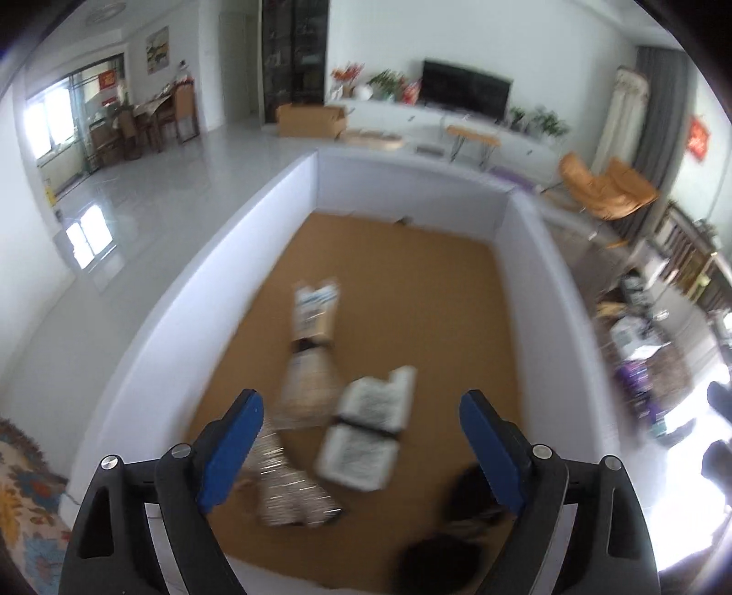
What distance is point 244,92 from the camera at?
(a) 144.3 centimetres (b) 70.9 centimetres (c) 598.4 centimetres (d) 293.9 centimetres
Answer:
d
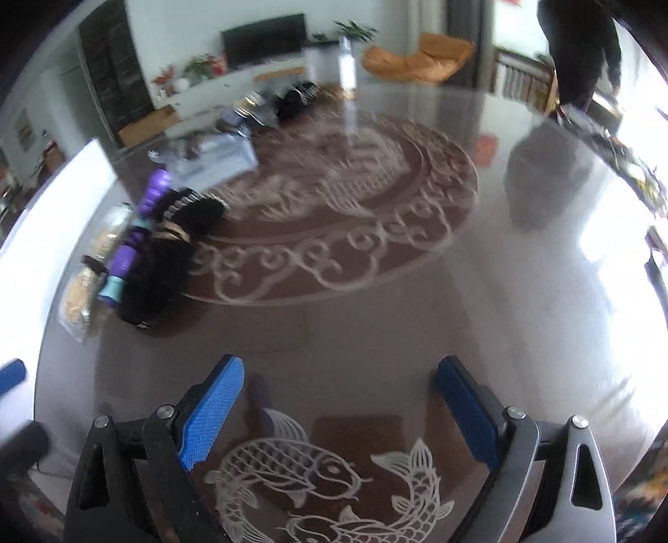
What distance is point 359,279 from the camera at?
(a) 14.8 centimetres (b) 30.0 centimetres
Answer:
a
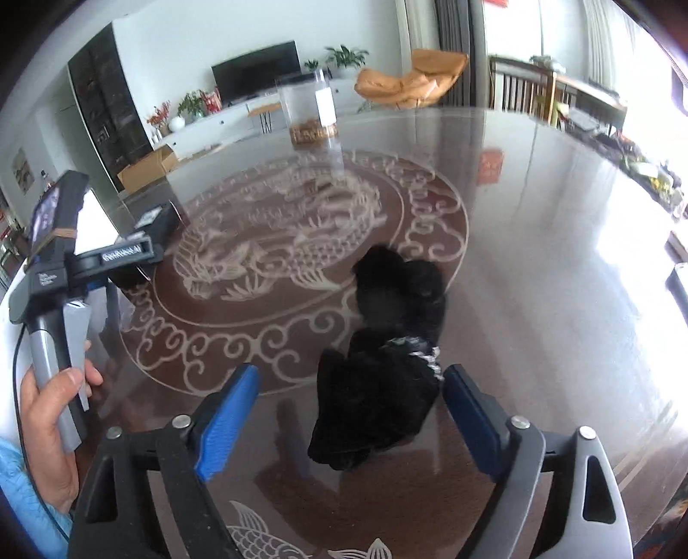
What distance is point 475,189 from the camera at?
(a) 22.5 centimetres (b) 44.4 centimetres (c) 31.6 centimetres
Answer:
a
